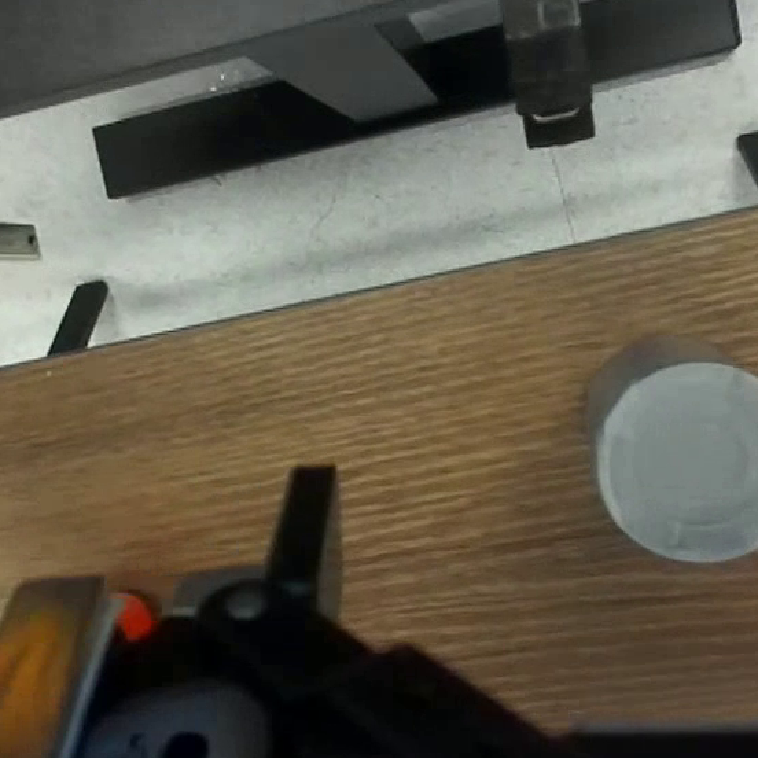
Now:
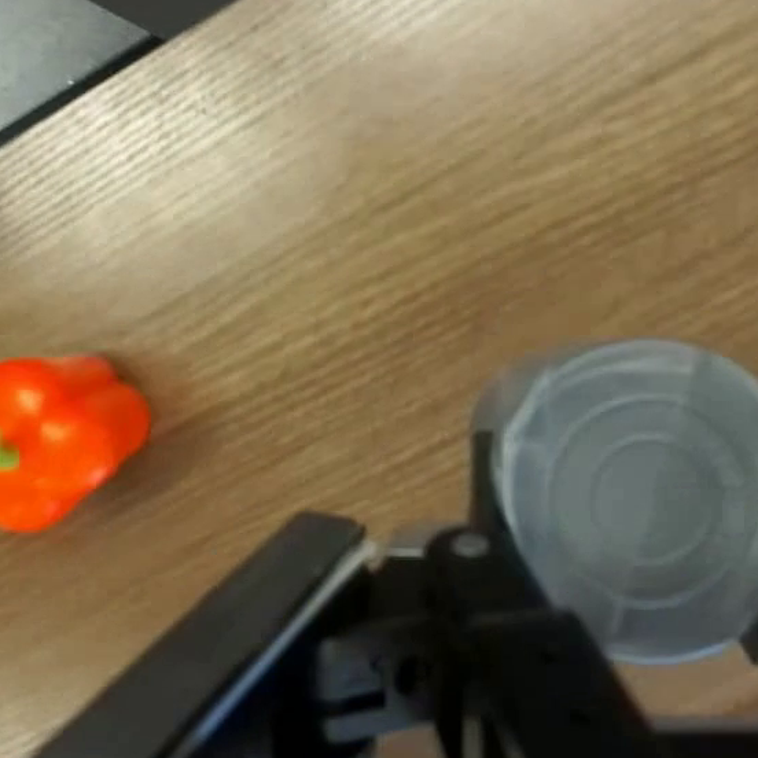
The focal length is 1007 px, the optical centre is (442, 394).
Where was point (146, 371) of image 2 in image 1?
hidden
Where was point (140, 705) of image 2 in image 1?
on the gripper
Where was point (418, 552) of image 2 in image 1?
on the gripper
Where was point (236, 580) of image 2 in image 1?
on the gripper
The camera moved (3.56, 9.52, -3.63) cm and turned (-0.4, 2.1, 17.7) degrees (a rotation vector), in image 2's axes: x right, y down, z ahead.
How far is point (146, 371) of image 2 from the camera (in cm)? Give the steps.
Same point in image 1: hidden, so can't triangulate
Depth: about 33.2 cm
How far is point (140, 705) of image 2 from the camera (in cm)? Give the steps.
Same point in image 1: it moves with the camera, so can't triangulate
Depth: about 9.5 cm
